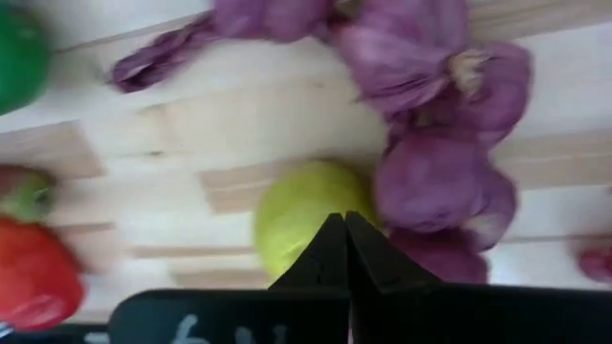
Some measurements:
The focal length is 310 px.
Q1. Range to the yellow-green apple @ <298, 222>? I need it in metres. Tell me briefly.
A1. Maybe 0.160 m.

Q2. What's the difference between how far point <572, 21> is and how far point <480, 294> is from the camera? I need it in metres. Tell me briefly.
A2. 0.103 m.

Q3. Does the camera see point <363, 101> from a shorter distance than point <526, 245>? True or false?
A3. True

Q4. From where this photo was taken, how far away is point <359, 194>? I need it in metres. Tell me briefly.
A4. About 0.168 m.

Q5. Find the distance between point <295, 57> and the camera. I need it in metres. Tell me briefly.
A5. Roughly 0.171 m from the viewpoint.

